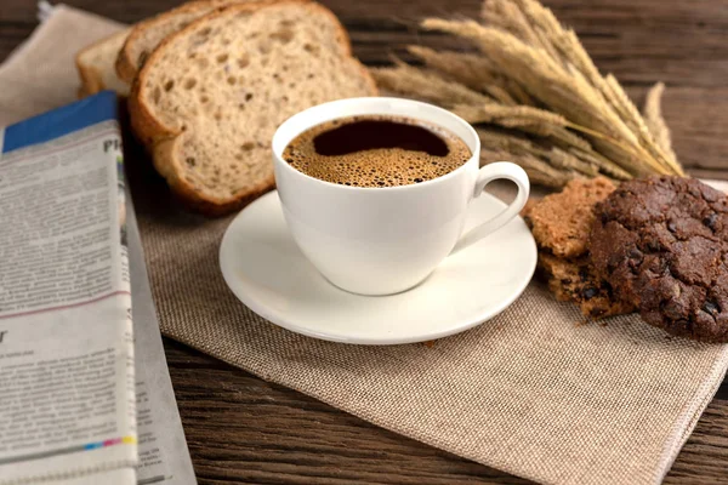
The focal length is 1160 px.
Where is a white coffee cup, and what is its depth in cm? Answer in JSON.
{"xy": [385, 214], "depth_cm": 49.3}
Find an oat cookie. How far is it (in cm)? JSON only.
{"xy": [572, 246], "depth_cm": 54.0}
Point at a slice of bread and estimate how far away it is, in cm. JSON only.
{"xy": [101, 66], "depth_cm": 69.7}
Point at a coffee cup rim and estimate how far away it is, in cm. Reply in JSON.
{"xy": [365, 101], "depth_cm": 55.5}
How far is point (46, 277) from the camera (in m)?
0.515
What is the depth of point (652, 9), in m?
0.892
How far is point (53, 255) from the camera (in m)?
0.528
